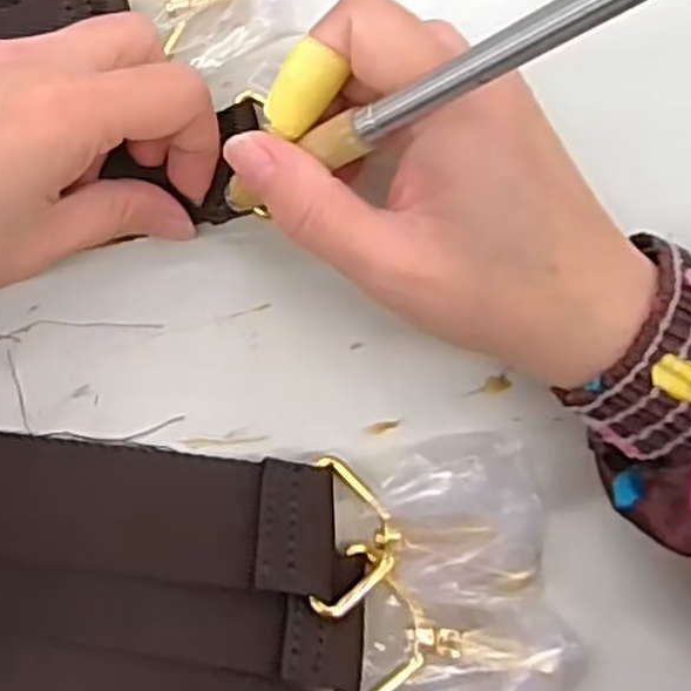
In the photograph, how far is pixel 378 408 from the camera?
10.85 inches

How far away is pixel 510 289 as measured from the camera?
220 millimetres

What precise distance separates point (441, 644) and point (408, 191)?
12.9cm

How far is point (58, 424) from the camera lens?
0.258m

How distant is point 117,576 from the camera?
9.92 inches

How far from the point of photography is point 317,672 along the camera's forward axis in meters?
0.255

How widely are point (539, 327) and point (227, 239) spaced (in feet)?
0.325

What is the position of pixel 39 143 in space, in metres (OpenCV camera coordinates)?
(-0.076, -0.050, 0.193)

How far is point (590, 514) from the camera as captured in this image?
0.951ft

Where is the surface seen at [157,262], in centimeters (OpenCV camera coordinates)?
(-6.2, -2.7, 26.7)

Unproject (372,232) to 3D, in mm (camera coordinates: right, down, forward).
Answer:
(6, -30, 216)

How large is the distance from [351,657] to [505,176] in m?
0.141

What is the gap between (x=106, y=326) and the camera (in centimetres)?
26.3

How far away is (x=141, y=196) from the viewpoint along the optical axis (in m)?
0.240

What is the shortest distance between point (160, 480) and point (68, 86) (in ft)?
0.406

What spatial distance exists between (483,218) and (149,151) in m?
0.103

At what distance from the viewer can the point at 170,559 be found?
0.256 metres
